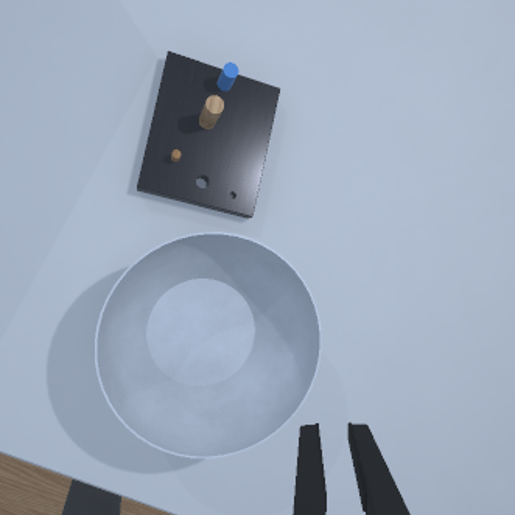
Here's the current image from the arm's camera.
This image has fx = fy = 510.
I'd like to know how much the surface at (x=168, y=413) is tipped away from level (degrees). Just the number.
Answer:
62
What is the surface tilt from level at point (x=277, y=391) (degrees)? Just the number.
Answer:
67
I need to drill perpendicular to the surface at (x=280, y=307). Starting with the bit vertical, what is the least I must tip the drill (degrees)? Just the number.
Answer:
62
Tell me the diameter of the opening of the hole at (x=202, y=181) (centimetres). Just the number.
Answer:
1
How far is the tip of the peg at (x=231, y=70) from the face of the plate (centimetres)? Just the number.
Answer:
3
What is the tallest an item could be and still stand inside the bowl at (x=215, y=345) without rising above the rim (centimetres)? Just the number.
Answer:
7
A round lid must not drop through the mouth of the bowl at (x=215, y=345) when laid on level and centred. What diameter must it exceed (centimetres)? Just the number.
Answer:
14
